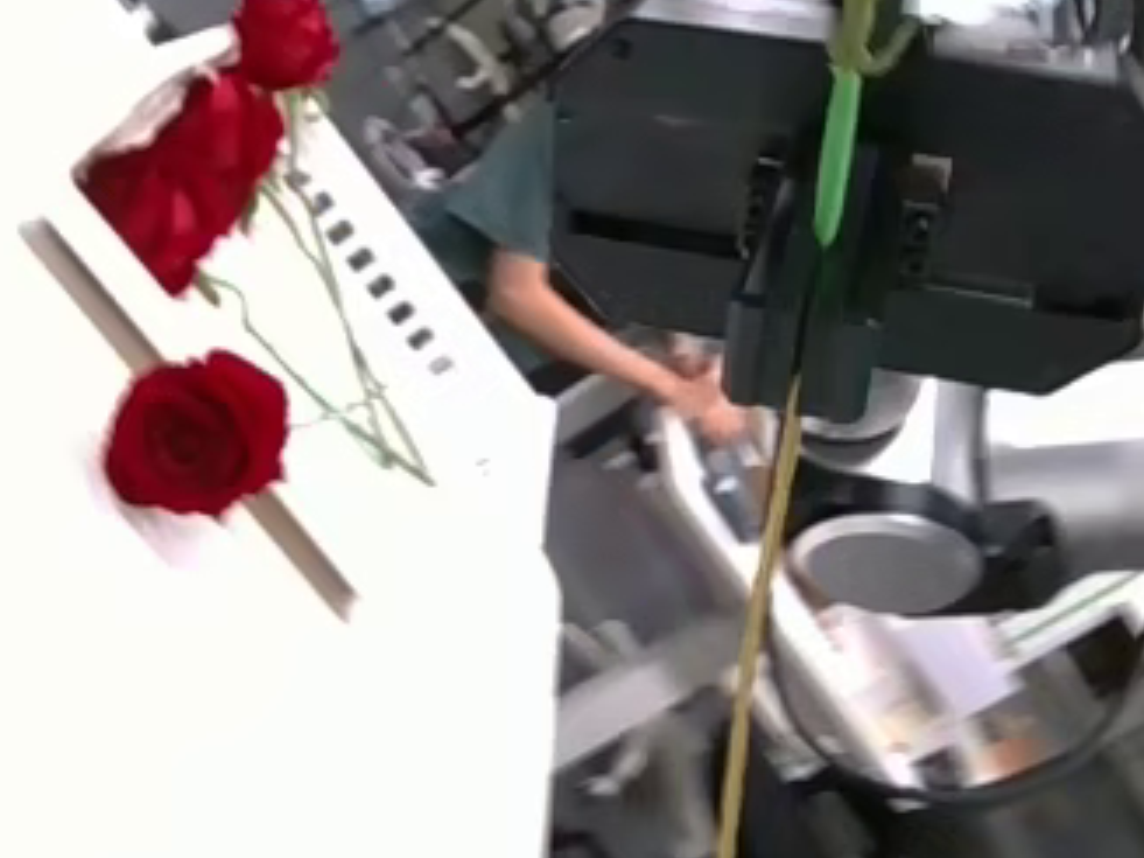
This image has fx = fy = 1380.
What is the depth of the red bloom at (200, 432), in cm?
69.0
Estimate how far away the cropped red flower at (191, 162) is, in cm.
80.1
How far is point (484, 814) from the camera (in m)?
0.860
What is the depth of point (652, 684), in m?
1.875
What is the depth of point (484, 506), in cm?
113.2
